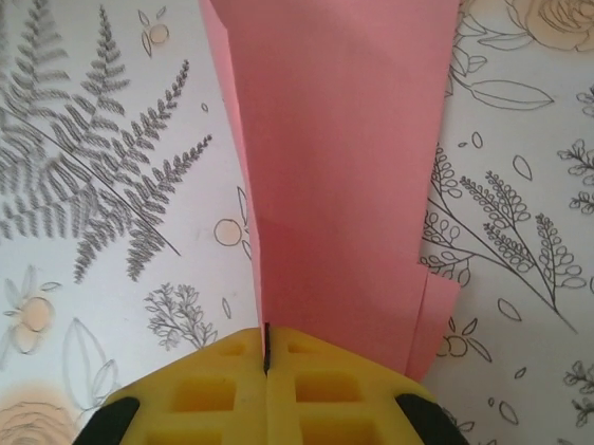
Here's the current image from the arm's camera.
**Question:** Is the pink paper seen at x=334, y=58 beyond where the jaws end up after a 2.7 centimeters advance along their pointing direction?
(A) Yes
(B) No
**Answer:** A

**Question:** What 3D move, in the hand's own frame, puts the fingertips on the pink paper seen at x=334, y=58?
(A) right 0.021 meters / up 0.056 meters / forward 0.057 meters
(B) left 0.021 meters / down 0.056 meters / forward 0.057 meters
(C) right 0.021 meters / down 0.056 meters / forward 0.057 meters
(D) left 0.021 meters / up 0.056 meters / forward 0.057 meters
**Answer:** A

